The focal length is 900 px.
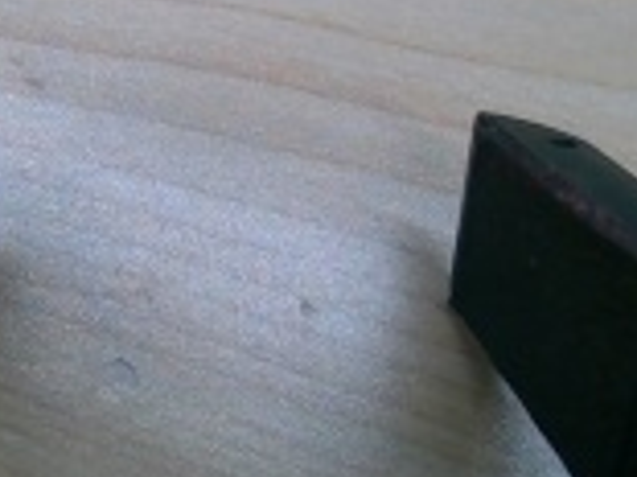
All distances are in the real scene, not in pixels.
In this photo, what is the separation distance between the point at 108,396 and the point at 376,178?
1.68 inches

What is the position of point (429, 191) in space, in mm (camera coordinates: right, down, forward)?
(13, -6, 116)

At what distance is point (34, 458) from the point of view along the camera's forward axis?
95 mm

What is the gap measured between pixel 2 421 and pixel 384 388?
0.043 metres

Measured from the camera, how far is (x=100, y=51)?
11.7 centimetres

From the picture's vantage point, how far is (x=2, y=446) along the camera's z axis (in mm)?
95

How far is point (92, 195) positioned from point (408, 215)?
0.039 metres

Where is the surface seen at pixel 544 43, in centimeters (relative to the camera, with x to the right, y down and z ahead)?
(3.1, -2.7, 12.9)

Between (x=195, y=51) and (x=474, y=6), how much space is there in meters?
0.041

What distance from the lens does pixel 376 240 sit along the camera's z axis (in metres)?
0.112

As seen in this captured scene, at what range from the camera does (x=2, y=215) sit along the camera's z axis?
105 millimetres

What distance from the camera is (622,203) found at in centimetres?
7.7

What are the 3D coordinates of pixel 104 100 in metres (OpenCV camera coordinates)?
(-0.028, -0.018, 0.114)

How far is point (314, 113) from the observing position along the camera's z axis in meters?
0.118

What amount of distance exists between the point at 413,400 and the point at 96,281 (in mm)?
38

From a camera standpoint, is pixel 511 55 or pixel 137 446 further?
pixel 511 55

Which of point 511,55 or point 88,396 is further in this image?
point 511,55

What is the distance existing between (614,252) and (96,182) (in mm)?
62

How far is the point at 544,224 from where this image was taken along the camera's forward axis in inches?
3.21

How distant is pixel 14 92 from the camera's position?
0.112 m
